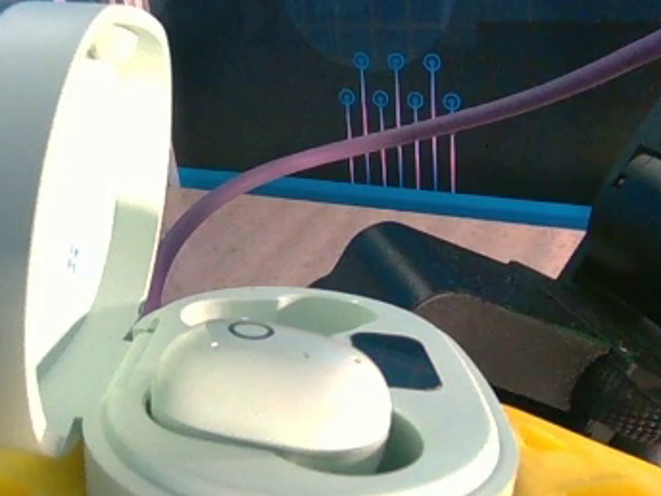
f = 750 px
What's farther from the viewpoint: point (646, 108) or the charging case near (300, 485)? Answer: Point (646, 108) is farther.
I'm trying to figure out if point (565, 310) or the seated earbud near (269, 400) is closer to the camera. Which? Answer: The seated earbud near (269, 400) is closer to the camera.
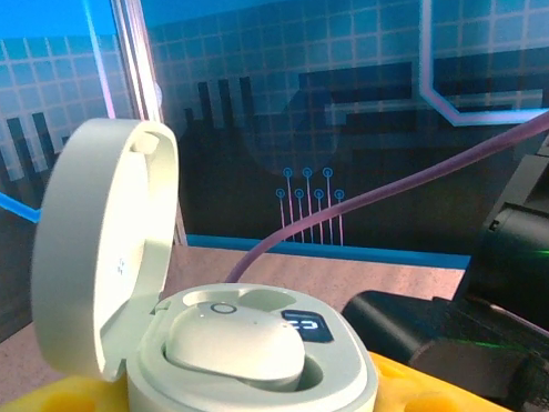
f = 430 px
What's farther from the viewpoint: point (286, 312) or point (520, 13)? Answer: Point (520, 13) is farther.
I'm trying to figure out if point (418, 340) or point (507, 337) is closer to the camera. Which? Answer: Point (418, 340) is closer to the camera.
